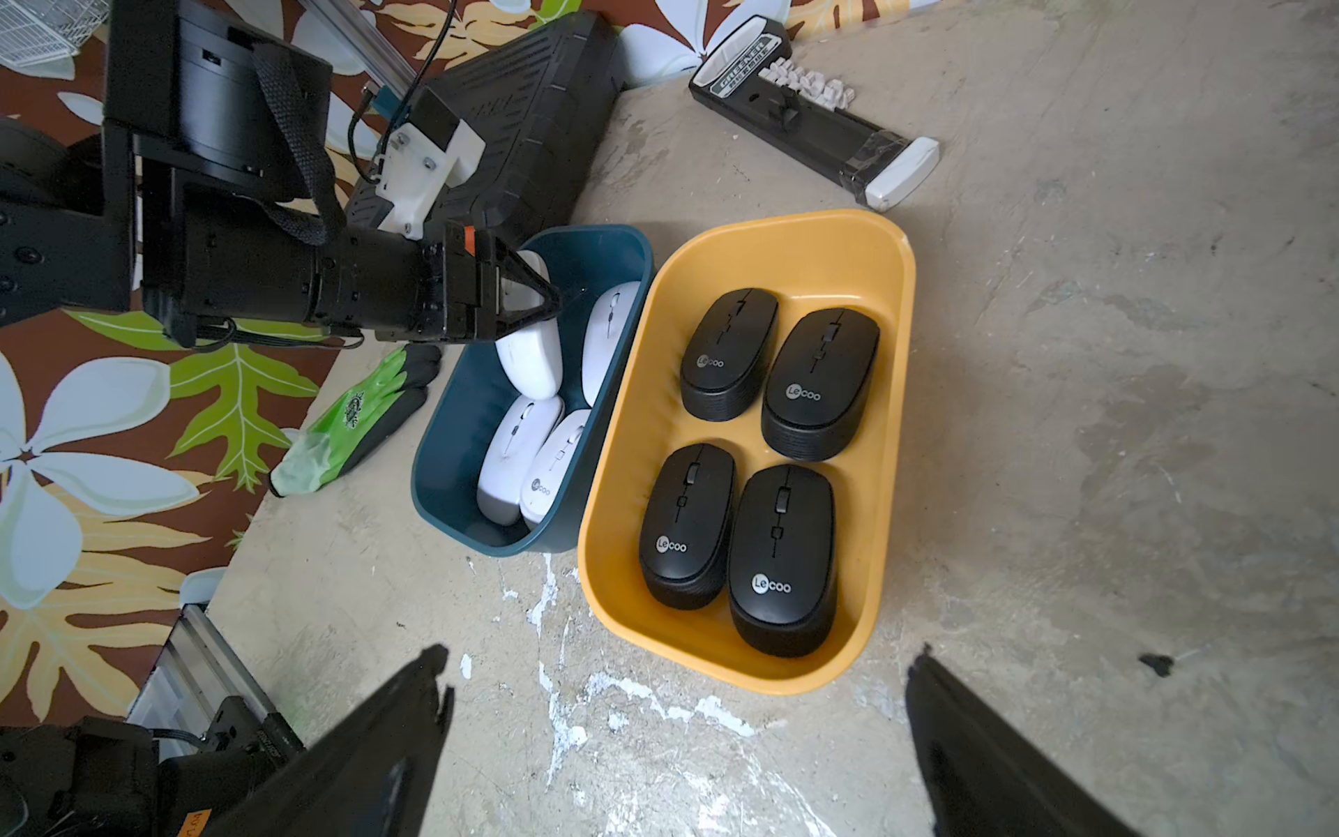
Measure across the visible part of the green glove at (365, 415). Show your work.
Real size ≈ 24.6 cm
Opposite edges: (275, 493), (440, 352)
Size in pixels = sqrt((440 - 275)^2 + (493 - 352)^2) = 217 px
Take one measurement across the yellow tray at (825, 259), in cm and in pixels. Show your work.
Real size ≈ 24.6 cm
Opposite edges: (713, 676), (784, 216)
Size in pixels = sqrt((784 - 713)^2 + (676 - 216)^2) = 465 px
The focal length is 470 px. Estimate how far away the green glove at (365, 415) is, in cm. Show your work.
Distance from the camera = focal length * real size / size in pixels = 470 * 24.6 / 217 = 53.3 cm
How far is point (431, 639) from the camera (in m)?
0.391
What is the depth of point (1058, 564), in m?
0.225
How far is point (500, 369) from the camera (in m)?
0.410
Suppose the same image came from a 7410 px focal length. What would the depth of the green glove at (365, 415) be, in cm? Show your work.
Distance from the camera = focal length * real size / size in pixels = 7410 * 24.6 / 217 = 840.0 cm
